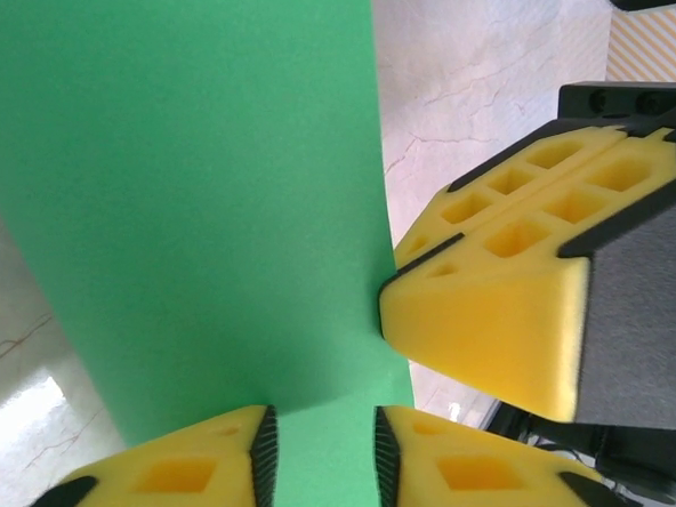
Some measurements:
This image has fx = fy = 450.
Which of pixel (x=46, y=415) and pixel (x=400, y=146) is at the front, depth-wise?
Answer: Pixel (x=46, y=415)
From where this photo was taken, how far away is pixel (x=633, y=110)?
Answer: 11.8 cm
Would pixel (x=321, y=162) be more than 5 cm from the camera in this shot? Reply YES or NO.
Answer: YES
depth from camera for pixel (x=516, y=384)
Answer: 8.4 cm
Estimate how far from the lens pixel (x=303, y=204) is.
Answer: 8.3 cm
